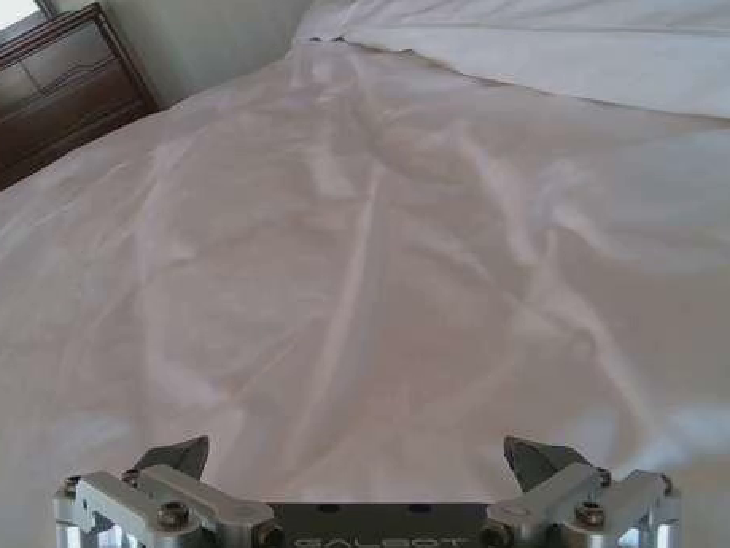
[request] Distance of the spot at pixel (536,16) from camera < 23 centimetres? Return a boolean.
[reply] False
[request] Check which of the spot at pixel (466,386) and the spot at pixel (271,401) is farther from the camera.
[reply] The spot at pixel (271,401).
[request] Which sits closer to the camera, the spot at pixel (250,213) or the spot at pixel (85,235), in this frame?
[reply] The spot at pixel (250,213).
